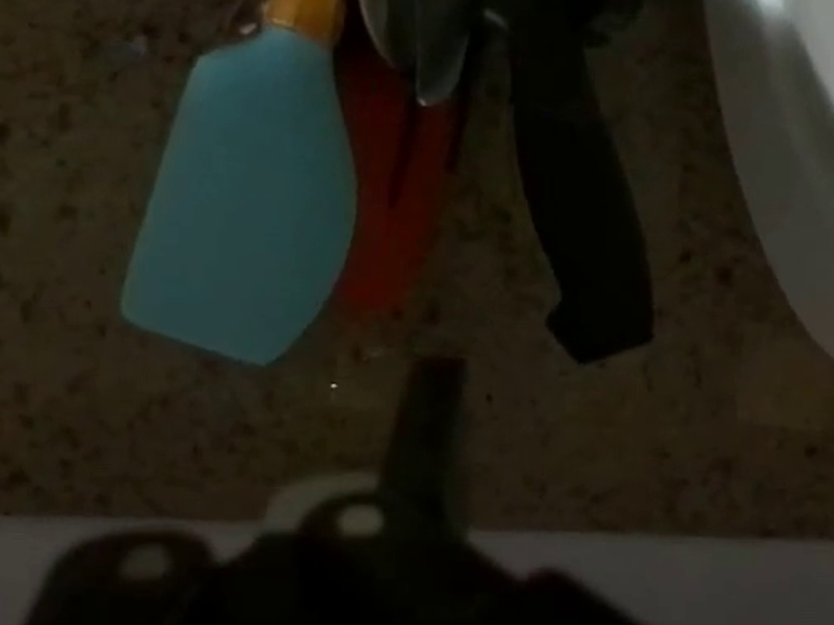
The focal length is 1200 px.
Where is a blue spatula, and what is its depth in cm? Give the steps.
Position in the image: (251, 205)
Endpoints: (186, 90), (347, 140)
Apparent span = √((347 - 186)² + (140 - 90)²) = 169 px
Real span ≈ 4.7 cm
Distance = focal length × real span / apparent span = 1200 × 4.7 / 169 = 33.4 cm
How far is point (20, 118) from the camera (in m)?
0.44
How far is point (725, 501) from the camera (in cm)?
47.5
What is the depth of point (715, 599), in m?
0.45
